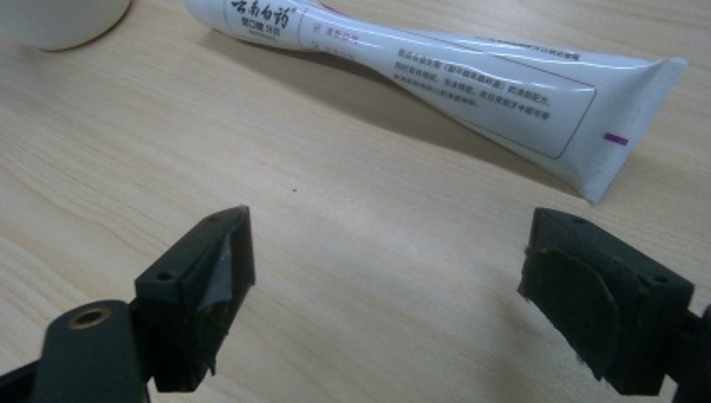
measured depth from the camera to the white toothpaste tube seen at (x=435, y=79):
12.6 cm.
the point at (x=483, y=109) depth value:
12.5 cm.
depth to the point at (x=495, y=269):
12.2 cm.
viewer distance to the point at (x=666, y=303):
6.2 cm.
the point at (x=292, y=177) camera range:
14.5 cm.
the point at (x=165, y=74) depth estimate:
17.9 cm.
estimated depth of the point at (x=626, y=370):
6.6 cm.
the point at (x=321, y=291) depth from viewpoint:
12.5 cm.
